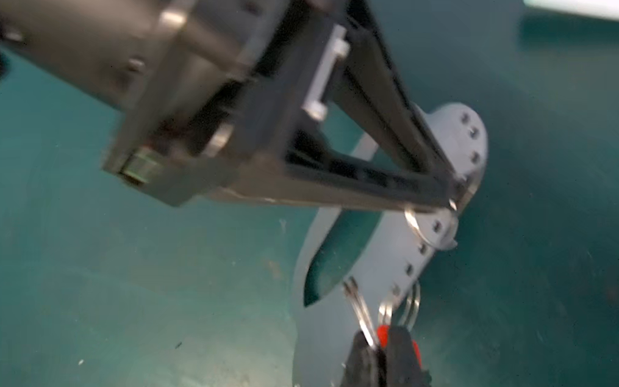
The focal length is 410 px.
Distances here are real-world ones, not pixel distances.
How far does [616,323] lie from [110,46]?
0.726ft

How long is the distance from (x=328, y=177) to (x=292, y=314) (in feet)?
0.478

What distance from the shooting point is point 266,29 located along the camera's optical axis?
73 millimetres

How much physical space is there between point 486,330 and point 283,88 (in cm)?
16.6

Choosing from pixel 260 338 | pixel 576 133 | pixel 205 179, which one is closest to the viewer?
pixel 205 179

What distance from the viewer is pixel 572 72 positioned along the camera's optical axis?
0.214m

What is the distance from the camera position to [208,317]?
26.2 centimetres

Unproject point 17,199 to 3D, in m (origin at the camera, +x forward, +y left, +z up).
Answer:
(0.347, 0.209, 0.001)

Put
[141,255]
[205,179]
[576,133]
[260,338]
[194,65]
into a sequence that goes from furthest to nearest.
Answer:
[141,255]
[260,338]
[576,133]
[205,179]
[194,65]

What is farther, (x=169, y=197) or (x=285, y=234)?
(x=285, y=234)

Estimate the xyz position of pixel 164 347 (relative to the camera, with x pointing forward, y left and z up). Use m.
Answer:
(0.267, 0.078, -0.077)

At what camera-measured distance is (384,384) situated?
3.58 inches

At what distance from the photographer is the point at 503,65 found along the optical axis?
23.1cm

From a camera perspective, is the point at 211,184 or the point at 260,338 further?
the point at 260,338

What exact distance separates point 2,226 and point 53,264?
0.204ft

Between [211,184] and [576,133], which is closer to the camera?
[211,184]

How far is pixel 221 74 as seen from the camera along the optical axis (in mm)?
82

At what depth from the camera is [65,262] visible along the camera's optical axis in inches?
12.31

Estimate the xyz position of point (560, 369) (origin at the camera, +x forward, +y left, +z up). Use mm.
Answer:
(187, -115, -74)

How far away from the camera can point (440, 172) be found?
0.462 ft

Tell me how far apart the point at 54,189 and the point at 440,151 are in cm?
30.1

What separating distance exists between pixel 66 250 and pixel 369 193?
262 mm

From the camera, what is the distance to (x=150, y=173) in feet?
0.380
